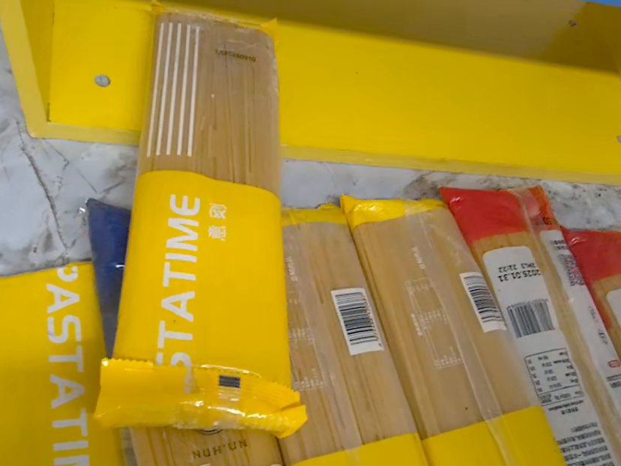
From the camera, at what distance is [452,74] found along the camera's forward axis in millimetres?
453

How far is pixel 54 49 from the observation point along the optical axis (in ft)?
1.116

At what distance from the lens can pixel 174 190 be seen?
267 millimetres

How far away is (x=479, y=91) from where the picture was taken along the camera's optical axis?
452 mm

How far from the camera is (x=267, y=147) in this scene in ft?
1.023

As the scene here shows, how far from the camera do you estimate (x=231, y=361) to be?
22.4 cm

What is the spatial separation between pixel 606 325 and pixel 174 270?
29.5cm

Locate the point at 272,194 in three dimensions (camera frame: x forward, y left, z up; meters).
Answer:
(0.293, 0.023, 0.017)

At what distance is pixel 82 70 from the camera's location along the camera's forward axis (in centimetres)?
33.9

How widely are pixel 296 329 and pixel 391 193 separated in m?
0.148

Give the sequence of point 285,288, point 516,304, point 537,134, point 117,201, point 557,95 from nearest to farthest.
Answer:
point 285,288 → point 117,201 → point 516,304 → point 537,134 → point 557,95

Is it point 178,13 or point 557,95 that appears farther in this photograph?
point 557,95

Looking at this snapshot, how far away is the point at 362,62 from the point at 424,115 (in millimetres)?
61

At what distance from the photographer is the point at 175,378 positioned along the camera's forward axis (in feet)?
0.685

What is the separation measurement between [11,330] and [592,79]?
510 millimetres

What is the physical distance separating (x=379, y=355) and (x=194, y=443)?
11.5 centimetres

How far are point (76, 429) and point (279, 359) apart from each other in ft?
0.324

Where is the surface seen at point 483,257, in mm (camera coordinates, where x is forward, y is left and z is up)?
(351, -114, -19)

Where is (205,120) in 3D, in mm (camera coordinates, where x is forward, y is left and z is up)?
(308, 62, 58)

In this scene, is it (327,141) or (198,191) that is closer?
(198,191)

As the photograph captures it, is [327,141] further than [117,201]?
Yes

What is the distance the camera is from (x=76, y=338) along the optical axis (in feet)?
0.775

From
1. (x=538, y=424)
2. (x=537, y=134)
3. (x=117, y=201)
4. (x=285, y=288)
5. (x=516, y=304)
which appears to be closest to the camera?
(x=285, y=288)
